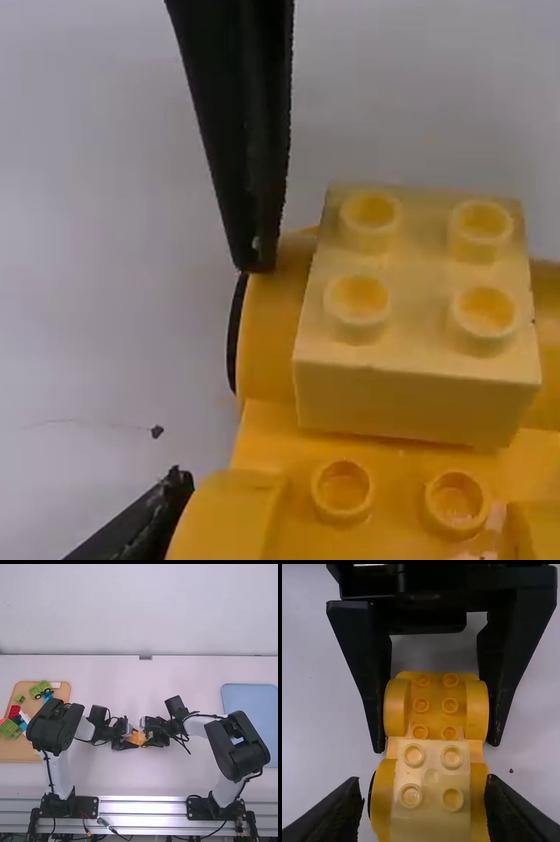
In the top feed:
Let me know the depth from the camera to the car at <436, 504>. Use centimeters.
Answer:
The estimated depth of the car at <436, 504> from the camera is 8.6 cm.
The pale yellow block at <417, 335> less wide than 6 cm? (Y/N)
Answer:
Y
